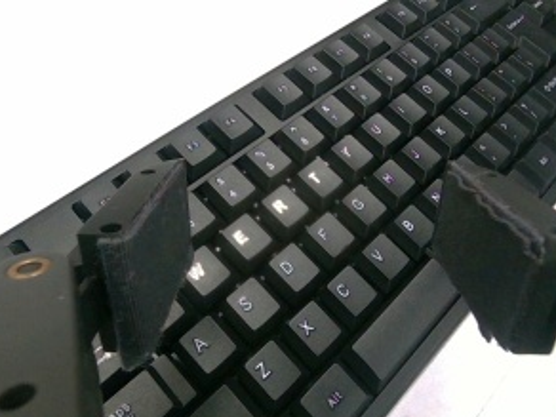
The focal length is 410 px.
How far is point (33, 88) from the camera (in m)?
0.181
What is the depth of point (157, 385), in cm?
12.1
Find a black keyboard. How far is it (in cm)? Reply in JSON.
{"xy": [492, 82], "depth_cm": 20.2}
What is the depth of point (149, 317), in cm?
8.6
